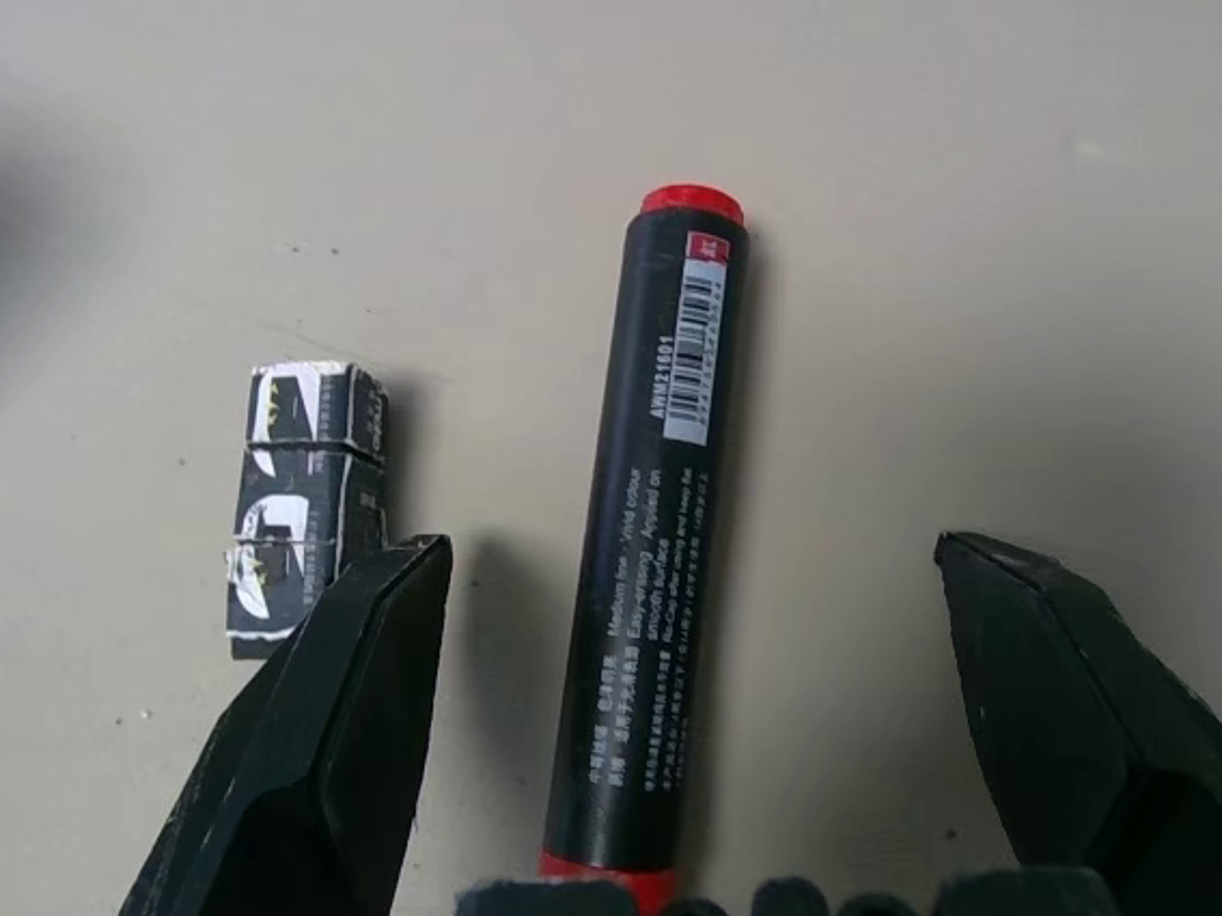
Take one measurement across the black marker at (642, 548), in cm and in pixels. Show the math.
Physical span ≈ 1.7 cm
Endpoints: (585, 542), (709, 556)
Span in pixels = sqrt((709 - 585)^2 + (556 - 542)^2) = 125 px
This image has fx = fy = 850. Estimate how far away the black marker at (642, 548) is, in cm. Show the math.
Depth = focal length * physical span / span in pixels = 850 * 1.7 / 125 = 11.6 cm
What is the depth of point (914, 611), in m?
0.119
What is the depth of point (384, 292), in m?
0.138
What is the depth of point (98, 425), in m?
0.140
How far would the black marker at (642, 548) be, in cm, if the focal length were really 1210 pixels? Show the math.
Depth = focal length * physical span / span in pixels = 1210 * 1.7 / 125 = 16.5 cm
